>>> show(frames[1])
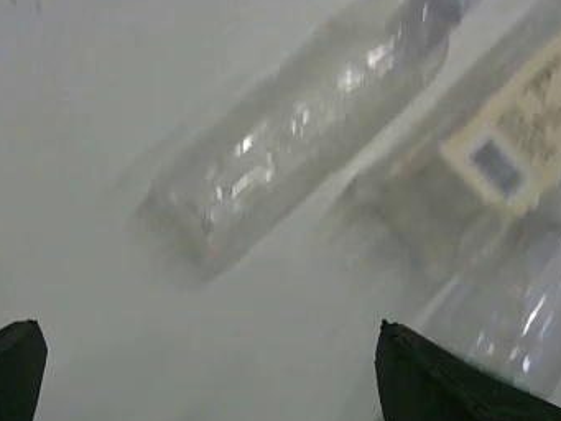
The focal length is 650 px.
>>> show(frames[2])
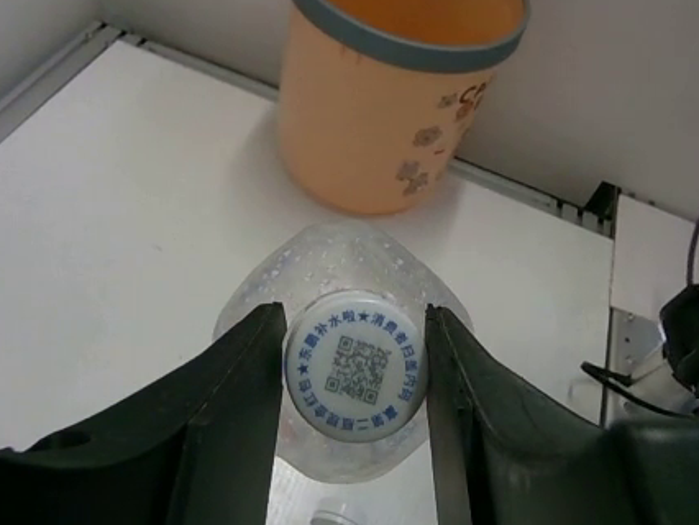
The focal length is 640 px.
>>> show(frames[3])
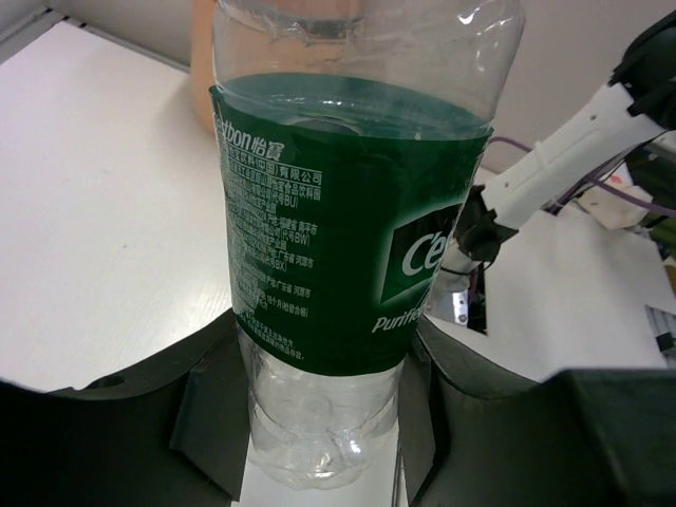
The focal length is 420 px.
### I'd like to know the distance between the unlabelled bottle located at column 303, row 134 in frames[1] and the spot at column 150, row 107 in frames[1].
~3.6 inches

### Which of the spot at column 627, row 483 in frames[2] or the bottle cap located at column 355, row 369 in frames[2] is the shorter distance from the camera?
the spot at column 627, row 483 in frames[2]

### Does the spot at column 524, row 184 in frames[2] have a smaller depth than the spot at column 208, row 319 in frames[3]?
no

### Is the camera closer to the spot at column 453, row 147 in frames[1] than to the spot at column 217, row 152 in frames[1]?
yes

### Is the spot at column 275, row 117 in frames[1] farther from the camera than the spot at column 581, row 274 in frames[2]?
no

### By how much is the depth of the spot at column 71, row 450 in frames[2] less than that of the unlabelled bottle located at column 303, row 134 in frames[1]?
12.5 inches

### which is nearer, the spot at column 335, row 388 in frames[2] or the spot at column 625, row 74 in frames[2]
the spot at column 335, row 388 in frames[2]

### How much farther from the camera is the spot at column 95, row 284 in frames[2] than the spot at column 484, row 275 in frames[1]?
9.1 inches

